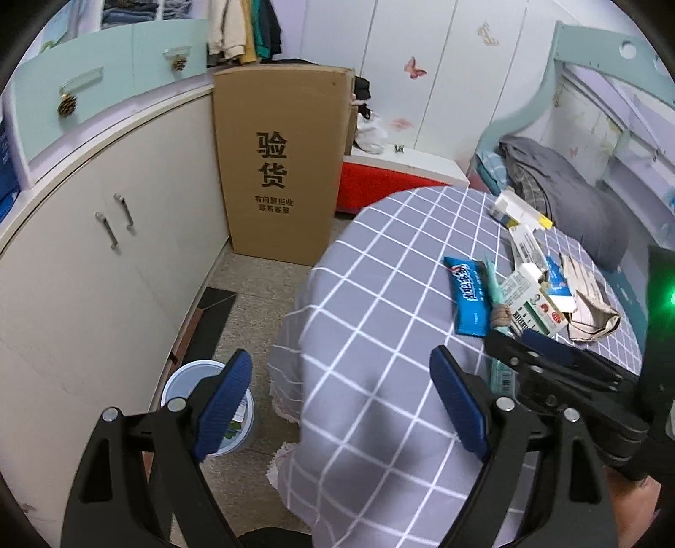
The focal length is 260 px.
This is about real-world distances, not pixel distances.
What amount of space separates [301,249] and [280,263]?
5.19 inches

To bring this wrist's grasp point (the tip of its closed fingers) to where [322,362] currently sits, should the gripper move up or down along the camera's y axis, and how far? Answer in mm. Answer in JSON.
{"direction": "down", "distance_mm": 20}

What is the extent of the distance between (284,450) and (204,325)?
2.266ft

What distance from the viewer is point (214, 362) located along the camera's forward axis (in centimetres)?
57.8

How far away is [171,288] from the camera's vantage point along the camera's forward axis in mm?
729

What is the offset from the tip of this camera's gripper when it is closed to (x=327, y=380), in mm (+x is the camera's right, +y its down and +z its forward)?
(-8, 30, 32)

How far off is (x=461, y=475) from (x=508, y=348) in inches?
3.63

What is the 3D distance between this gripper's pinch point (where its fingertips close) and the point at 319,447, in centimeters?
6.7

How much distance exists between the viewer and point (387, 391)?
16.2 centimetres

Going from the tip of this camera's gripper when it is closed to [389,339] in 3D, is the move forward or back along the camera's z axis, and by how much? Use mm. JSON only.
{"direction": "forward", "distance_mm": 58}

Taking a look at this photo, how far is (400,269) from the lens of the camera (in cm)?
23.8

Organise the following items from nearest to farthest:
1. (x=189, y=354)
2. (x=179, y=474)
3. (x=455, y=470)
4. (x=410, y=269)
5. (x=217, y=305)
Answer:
(x=179, y=474) → (x=455, y=470) → (x=410, y=269) → (x=189, y=354) → (x=217, y=305)

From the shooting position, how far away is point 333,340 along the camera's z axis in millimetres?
183

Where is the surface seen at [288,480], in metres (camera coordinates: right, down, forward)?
(-0.039, 0.152, 0.153)

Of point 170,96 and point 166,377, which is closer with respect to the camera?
point 170,96

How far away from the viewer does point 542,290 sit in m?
0.19

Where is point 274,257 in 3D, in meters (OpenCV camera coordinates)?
(-0.298, -0.110, 1.163)

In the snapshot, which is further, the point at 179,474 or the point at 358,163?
the point at 358,163

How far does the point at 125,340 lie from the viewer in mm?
504

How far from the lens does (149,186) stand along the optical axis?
514 mm

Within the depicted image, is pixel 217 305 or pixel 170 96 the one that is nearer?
pixel 170 96

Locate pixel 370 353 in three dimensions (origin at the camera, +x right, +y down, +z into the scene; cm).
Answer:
(2.2, 5.1, 17.9)

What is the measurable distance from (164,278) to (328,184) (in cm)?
63.8

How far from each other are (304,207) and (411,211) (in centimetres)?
71.1

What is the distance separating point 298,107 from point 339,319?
0.73 meters

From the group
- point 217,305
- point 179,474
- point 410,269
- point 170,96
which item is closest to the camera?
point 179,474

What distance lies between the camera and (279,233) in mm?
1058
